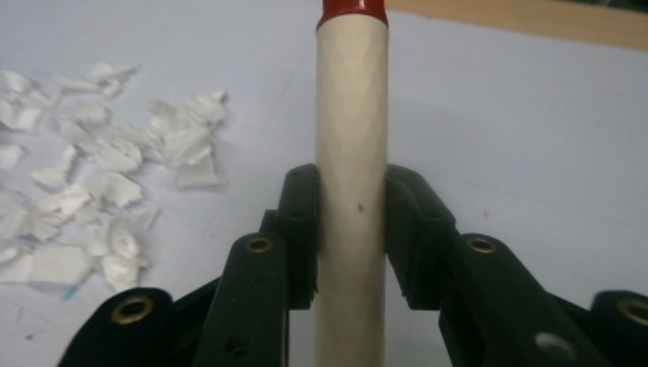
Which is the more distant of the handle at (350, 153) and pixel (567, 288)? pixel (567, 288)
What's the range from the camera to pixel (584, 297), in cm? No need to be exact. 15
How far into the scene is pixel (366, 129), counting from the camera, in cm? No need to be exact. 10
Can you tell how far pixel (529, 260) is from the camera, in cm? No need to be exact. 16
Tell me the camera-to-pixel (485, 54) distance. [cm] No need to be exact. 24
